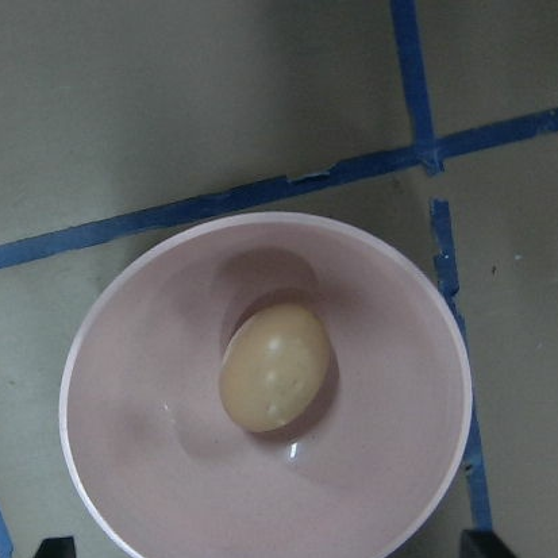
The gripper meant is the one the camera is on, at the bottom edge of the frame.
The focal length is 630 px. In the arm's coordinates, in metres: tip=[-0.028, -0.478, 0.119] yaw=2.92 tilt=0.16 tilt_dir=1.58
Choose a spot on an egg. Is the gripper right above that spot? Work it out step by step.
Egg: at (279, 354)
Going straight down, the gripper lands at: (237, 414)
Gap right in the image ≈ 0.016 m
Gap up in the image ≈ 0.024 m
Image right, in the arm's axes = (cos(yaw), sin(yaw)) = (cos(2.92), sin(2.92)) = (-0.976, 0.220)
Image up, in the arm's axes = (-sin(yaw), cos(yaw)) = (-0.220, -0.976)
Move = gap right * image right + gap up * image up = 0.016 * (-0.976, 0.220) + 0.024 * (-0.220, -0.976) = (-0.021, -0.020) m
Target = tip + move = (-0.028, -0.478) + (-0.021, -0.020) = (-0.049, -0.498) m
Length of the move = sqrt((-0.021)^2 + (-0.020)^2) = 0.029 m
Lined up (within 0.02 m)? 0.029 >= 0.02, so no
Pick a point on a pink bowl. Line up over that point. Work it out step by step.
Pink bowl: at (230, 512)
Going straight down, the gripper lands at: (237, 414)
Gap right in the image ≈ -0.003 m
Gap up in the image ≈ -0.040 m
Image right, in the arm's axes = (cos(yaw), sin(yaw)) = (cos(2.92), sin(2.92)) = (-0.976, 0.220)
Image up, in the arm's axes = (-sin(yaw), cos(yaw)) = (-0.220, -0.976)
Move = gap right * image right + gap up * image up = -0.003 * (-0.976, 0.220) + (-0.040) * (-0.220, -0.976) = (0.012, 0.038) m
Target = tip + move = (-0.028, -0.478) + (0.012, 0.038) = (-0.016, -0.440) m
Length of the move = sqrt(0.012^2 + 0.038^2) = 0.040 m
Lined up before the move (within 0.02 m)? 0.040 >= 0.02, so no
